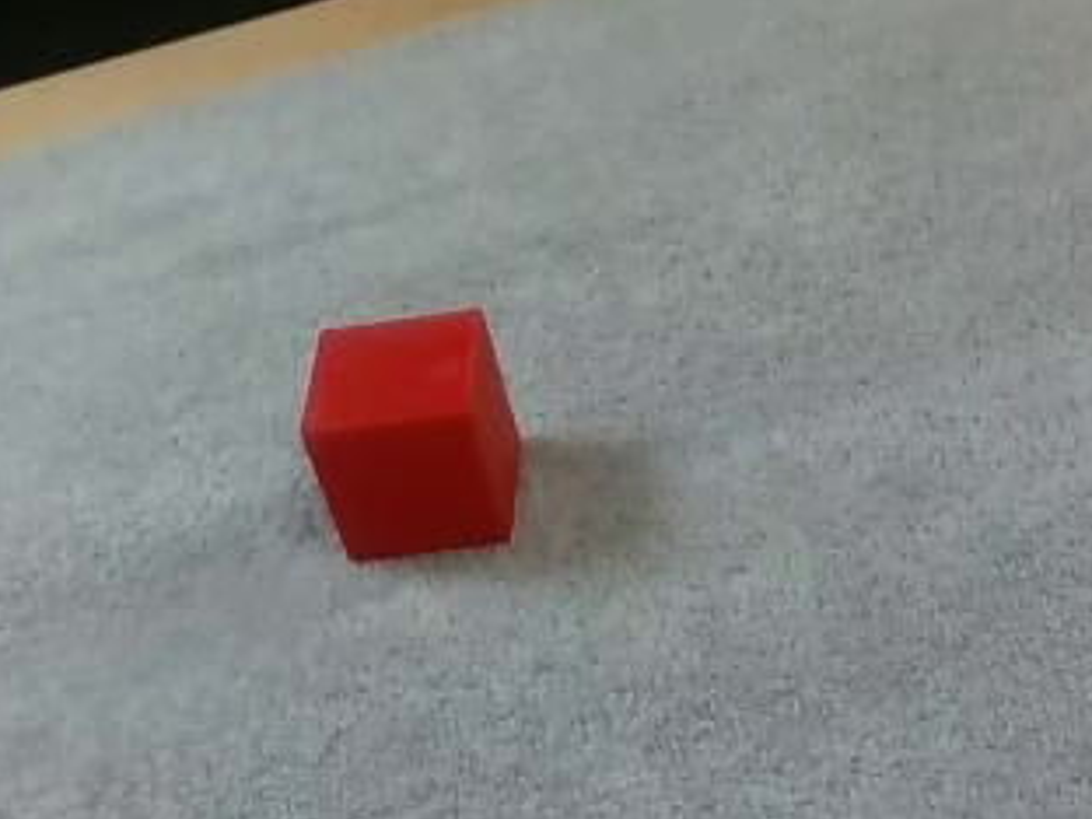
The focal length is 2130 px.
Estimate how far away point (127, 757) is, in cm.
44.8
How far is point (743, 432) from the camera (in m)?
0.491
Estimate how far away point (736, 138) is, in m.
0.579
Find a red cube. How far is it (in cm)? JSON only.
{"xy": [411, 428], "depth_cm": 45.6}
